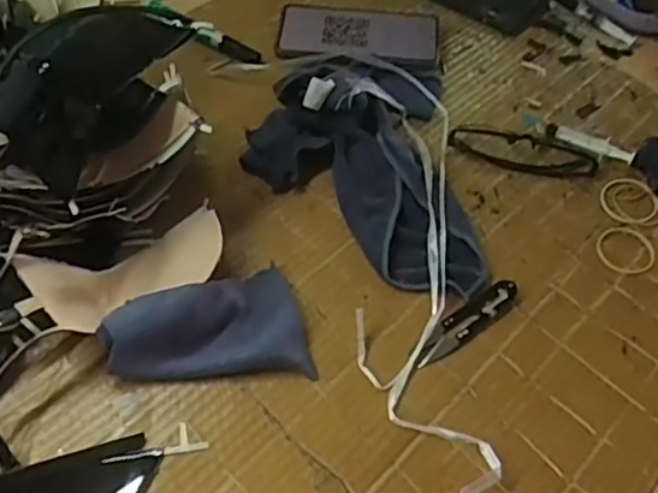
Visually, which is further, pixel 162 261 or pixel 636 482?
pixel 162 261

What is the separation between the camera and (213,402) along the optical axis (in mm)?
493

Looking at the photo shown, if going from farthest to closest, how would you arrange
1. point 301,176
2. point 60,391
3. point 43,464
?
point 301,176
point 60,391
point 43,464

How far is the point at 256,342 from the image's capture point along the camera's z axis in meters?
0.503

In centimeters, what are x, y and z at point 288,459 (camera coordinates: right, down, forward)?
(-2.8, 14.4, 47.3)

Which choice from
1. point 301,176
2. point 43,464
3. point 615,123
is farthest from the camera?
point 615,123

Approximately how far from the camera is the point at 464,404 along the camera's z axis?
1.662ft

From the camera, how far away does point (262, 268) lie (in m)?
0.557

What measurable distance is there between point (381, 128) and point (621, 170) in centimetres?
22.8

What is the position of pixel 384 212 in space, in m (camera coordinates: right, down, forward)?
(0.046, -0.028, 0.583)

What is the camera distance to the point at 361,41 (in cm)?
71.3

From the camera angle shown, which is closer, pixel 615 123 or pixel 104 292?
pixel 104 292

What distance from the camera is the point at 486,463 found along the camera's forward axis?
0.473m

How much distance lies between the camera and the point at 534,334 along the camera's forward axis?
545 millimetres

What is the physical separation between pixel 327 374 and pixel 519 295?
6.67 inches

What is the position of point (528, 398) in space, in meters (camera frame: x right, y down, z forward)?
(0.146, 0.111, 0.514)

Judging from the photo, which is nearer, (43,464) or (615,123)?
(43,464)

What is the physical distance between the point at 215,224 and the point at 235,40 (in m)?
0.251

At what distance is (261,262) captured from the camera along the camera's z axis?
559mm

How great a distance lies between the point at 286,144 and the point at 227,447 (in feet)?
0.870

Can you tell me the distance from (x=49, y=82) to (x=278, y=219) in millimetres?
206

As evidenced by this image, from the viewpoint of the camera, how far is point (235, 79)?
677mm

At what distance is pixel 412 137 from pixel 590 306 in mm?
218
